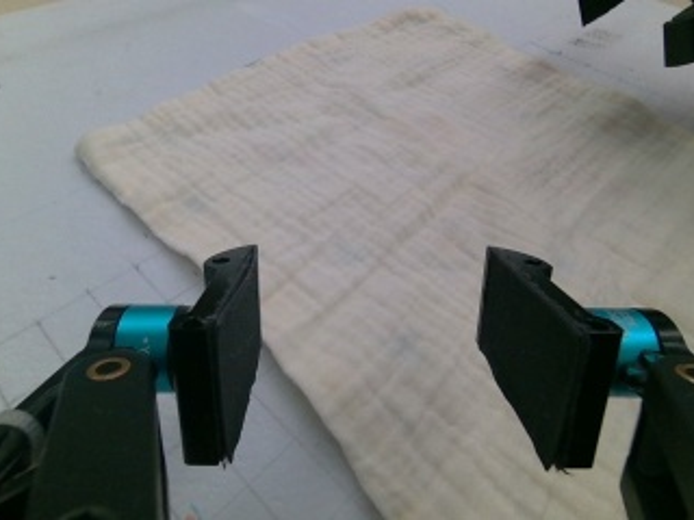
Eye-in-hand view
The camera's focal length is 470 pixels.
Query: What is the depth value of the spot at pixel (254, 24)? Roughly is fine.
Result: It's 34 centimeters away.
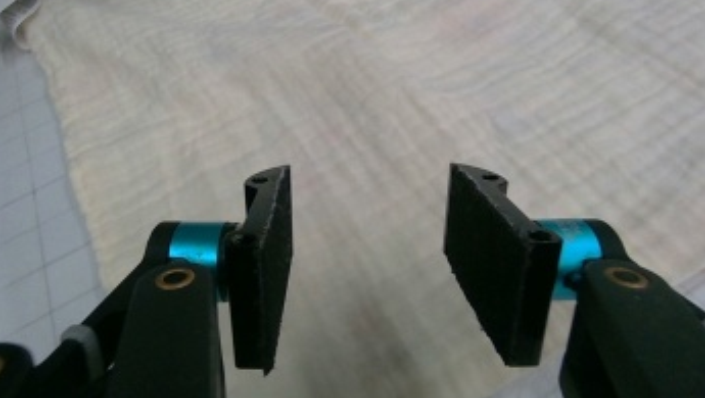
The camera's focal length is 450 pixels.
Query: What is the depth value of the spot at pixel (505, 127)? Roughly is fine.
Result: It's 16 centimeters away.
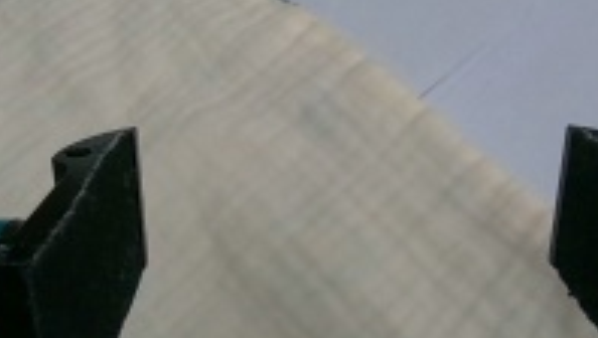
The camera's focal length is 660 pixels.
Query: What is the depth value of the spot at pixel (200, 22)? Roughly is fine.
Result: It's 25 centimeters away.
